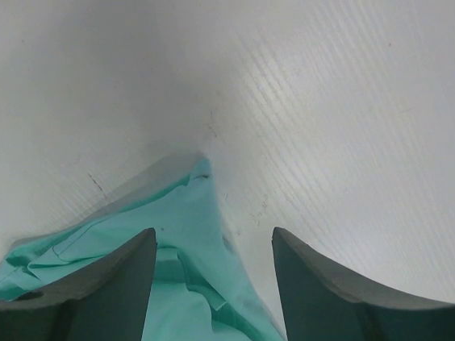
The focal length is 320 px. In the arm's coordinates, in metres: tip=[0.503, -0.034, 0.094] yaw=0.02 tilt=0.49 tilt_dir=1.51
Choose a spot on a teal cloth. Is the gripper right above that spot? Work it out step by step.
Teal cloth: at (210, 334)
Going straight down, the gripper lands at: (210, 194)
Offset right in the image ≈ -0.002 m
Offset up in the image ≈ -0.104 m
Image right, in the arm's axes = (cos(yaw), sin(yaw)) = (cos(0.02), sin(0.02)) = (1.000, 0.020)
Image up, in the arm's axes = (-sin(yaw), cos(yaw)) = (-0.020, 1.000)
Move = offset right × image right + offset up × image up = -0.002 × (1.000, 0.020) + (-0.104) × (-0.020, 1.000) = (0.000, -0.104) m
Goal = tip + move = (0.503, -0.034) + (0.000, -0.104) = (0.503, -0.138) m
Distance to move = √(0.000² + (-0.104)²) = 0.104 m
Lined up (within 0.02 m)? 0.104 ≥ 0.02, so no
